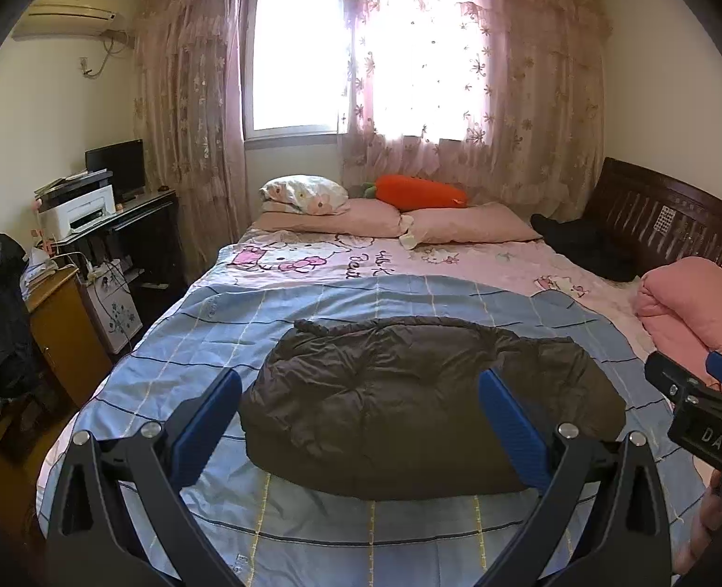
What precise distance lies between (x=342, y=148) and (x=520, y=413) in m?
1.524

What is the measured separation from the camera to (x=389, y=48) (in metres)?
1.053

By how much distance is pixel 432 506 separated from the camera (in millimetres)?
321

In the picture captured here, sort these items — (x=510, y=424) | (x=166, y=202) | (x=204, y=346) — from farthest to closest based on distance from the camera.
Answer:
1. (x=166, y=202)
2. (x=204, y=346)
3. (x=510, y=424)

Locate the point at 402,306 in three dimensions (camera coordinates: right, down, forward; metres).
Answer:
(0.108, 0.034, 0.750)

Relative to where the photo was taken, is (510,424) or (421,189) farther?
(421,189)

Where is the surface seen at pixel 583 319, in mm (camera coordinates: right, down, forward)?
(676, 83, 678)

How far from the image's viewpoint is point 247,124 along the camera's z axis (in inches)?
54.60

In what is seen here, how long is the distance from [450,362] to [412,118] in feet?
4.368

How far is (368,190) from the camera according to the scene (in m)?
1.386

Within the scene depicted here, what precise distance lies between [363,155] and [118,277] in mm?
1420

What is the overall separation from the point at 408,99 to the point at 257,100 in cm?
87.1

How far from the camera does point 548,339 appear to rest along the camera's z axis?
472 mm

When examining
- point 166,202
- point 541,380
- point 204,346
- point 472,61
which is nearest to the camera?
point 541,380

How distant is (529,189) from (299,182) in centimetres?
127.2

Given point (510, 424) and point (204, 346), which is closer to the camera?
point (510, 424)

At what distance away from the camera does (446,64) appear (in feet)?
3.541

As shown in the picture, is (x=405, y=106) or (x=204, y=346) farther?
(x=405, y=106)

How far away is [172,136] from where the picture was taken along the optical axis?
1.228 metres

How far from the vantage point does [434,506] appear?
12.59 inches

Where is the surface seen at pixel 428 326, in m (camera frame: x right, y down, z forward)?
(0.106, 0.052, 0.445)

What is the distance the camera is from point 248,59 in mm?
1161

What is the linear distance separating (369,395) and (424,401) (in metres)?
0.077
